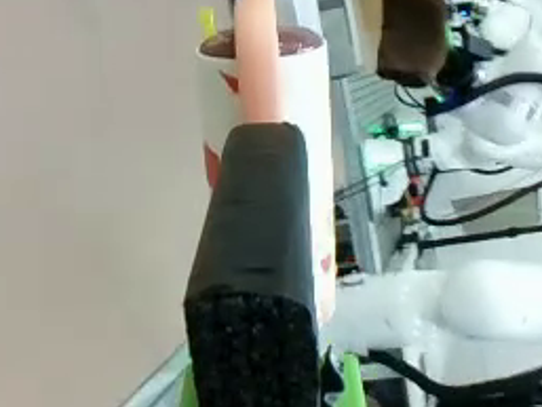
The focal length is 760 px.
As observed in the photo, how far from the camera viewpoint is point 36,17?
1.480ft

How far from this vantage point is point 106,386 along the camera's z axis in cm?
48.0

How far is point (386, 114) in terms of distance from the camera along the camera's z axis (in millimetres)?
2804

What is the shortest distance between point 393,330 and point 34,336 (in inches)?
28.83

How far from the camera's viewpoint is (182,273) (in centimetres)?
61.6

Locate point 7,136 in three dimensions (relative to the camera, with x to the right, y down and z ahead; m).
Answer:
(-0.148, -0.039, 0.410)

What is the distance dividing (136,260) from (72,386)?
12.3 cm

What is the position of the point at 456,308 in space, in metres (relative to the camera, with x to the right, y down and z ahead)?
(0.257, 0.144, 1.024)

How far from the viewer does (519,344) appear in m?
0.988

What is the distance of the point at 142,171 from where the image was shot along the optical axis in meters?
0.566

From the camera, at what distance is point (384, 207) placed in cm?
238.9

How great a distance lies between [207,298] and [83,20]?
44.4 centimetres

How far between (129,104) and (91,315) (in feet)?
0.554

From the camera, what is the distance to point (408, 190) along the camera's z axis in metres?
2.494

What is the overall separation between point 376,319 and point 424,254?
210.0 centimetres

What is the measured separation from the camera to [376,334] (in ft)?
3.524

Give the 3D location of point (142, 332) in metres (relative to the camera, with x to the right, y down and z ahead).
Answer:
(-0.092, 0.093, 0.537)
